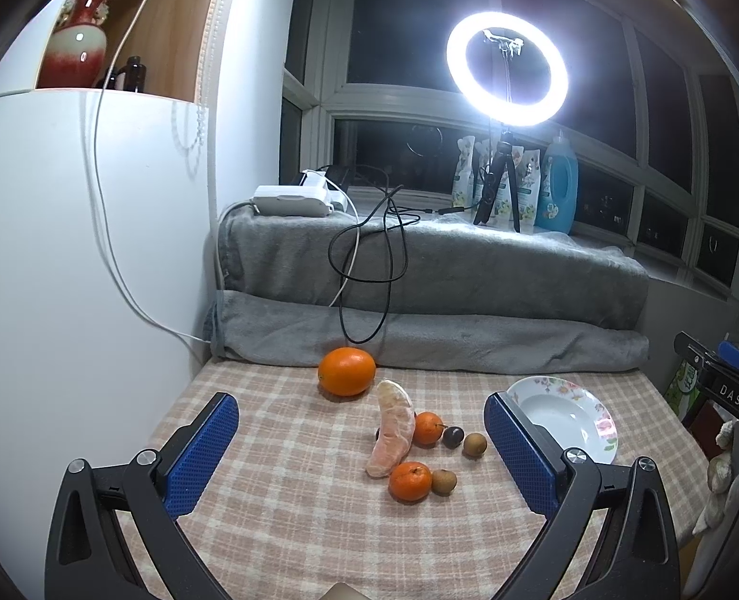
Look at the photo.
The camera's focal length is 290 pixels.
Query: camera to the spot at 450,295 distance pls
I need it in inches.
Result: 17.7 in
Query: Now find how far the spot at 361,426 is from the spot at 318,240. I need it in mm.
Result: 268 mm
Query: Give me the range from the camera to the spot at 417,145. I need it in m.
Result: 1.074 m
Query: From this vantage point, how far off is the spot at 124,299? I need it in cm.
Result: 24.4 cm
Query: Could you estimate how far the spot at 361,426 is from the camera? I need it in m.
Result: 0.330 m
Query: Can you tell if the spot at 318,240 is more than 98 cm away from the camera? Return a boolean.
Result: False
